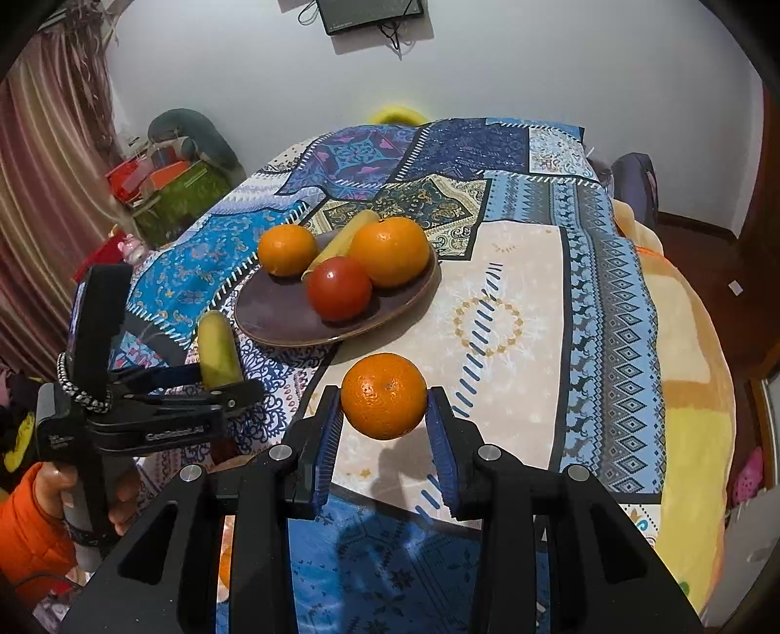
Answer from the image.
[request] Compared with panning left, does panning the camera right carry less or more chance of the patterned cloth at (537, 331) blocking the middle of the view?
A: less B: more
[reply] B
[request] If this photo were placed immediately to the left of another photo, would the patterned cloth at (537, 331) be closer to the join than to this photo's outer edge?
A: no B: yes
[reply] B
